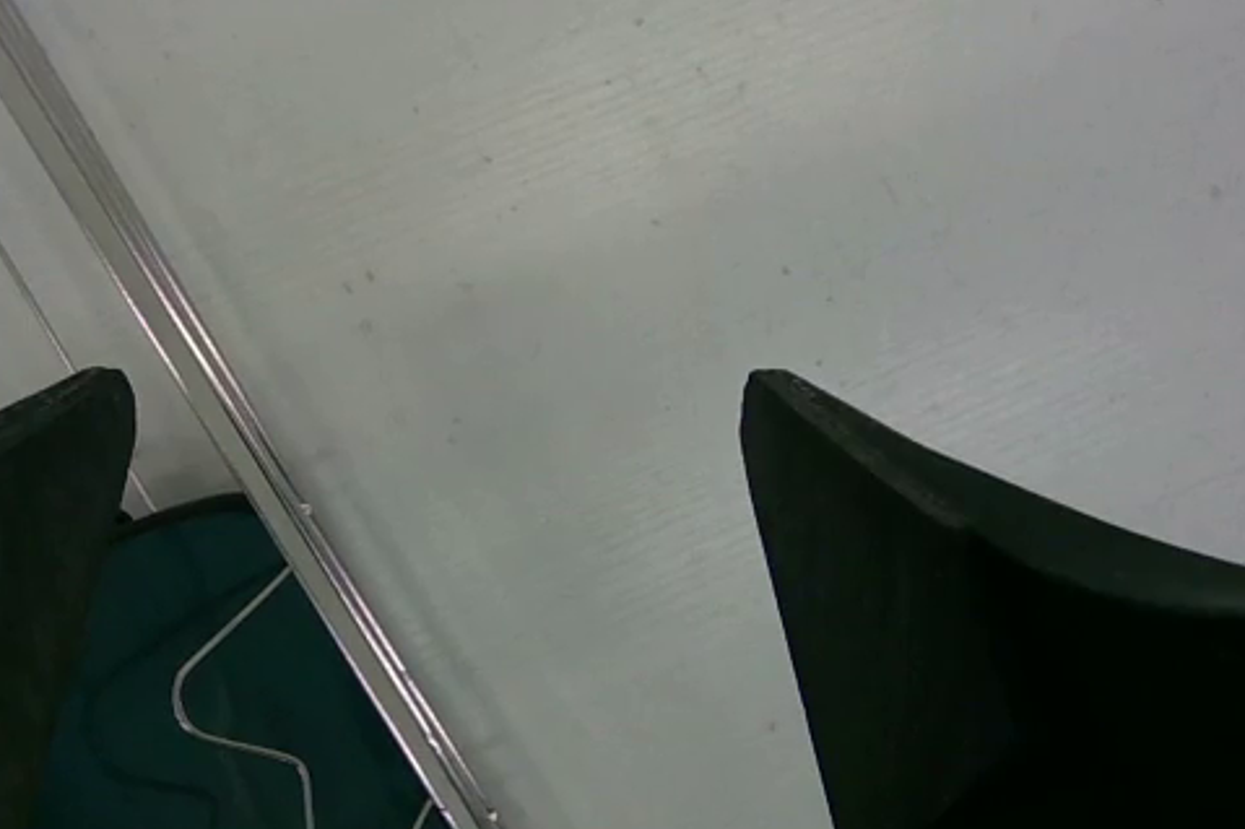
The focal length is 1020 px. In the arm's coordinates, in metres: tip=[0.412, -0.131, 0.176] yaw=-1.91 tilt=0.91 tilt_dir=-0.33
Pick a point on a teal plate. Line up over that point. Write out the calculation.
Teal plate: at (154, 734)
Where the gripper would land: (464, 343)
Offset right in the picture ≈ -0.095 m
Offset up in the picture ≈ -0.118 m
Picture right, in the arm's axes = (cos(yaw), sin(yaw)) = (cos(-1.91), sin(-1.91)) = (-0.333, -0.943)
Picture up, in the arm's axes = (-sin(yaw), cos(yaw)) = (0.943, -0.333)
Move = offset right × picture right + offset up × picture up = -0.095 × (-0.333, -0.943) + (-0.118) × (0.943, -0.333) = (-0.080, 0.129) m
New position = tip + move = (0.412, -0.131) + (-0.080, 0.129) = (0.332, -0.002) m
Length of the move = √((-0.080)² + 0.129²) = 0.152 m
Lined up before the move (within 0.02 m)? 0.152 ≥ 0.02, so no
